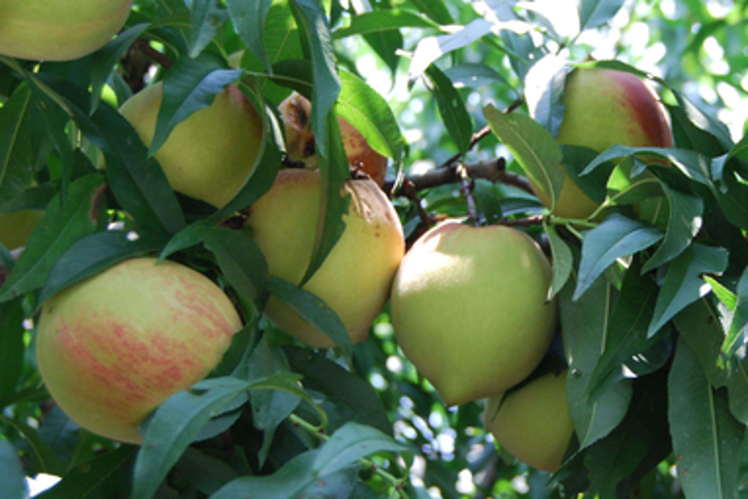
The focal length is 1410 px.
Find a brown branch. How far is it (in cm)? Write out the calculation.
Position in the image: (472, 171)
Opposite edges: (384, 186), (527, 179)
Span in pixels = sqrt((527 - 384)^2 + (186 - 179)^2) = 143 px
Physical span ≈ 7.4 cm
Depth = focal length * physical span / span in pixels = 1410 * 7.4 / 143 = 73.0 cm
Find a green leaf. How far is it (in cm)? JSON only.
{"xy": [703, 443], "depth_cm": 55.3}
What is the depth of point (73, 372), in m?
0.557
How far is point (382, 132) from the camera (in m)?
0.624
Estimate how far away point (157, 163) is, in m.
0.585
